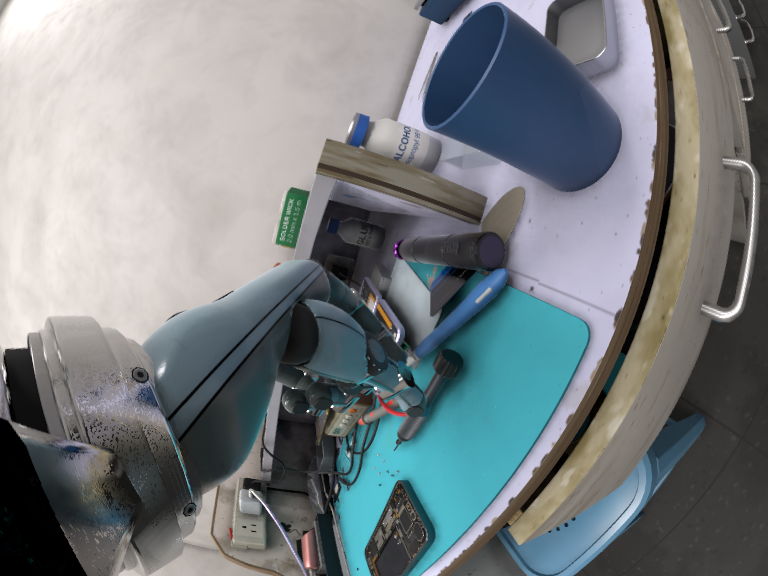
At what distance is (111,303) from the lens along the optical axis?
485 millimetres

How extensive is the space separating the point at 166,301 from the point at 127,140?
1.278 ft

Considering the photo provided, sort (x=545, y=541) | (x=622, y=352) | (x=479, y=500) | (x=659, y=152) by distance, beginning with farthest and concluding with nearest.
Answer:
(x=545, y=541) → (x=622, y=352) → (x=479, y=500) → (x=659, y=152)

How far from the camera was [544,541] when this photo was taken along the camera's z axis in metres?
0.305

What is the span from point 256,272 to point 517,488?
590 mm

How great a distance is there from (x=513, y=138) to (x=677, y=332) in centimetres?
13.2

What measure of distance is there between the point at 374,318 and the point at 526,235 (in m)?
0.120

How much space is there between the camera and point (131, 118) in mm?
389

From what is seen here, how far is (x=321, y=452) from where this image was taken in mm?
489

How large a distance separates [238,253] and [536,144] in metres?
0.586

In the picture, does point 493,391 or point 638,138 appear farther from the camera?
point 493,391

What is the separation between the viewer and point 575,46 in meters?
0.118

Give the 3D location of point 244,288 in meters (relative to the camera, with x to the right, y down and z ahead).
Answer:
(-0.050, 0.000, 0.096)

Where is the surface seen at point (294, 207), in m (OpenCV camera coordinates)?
(-0.119, -0.107, 0.361)

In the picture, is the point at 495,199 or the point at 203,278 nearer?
the point at 495,199

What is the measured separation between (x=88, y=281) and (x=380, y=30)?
0.931 meters

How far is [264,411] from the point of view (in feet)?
0.230

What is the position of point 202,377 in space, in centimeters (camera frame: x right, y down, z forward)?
(-4.0, 2.0, 5.3)

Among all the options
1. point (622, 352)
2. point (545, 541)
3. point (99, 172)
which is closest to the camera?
point (622, 352)

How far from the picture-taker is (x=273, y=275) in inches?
4.44

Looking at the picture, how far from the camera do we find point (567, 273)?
0.129m

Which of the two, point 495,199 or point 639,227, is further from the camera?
point 495,199

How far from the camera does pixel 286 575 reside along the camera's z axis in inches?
10.78
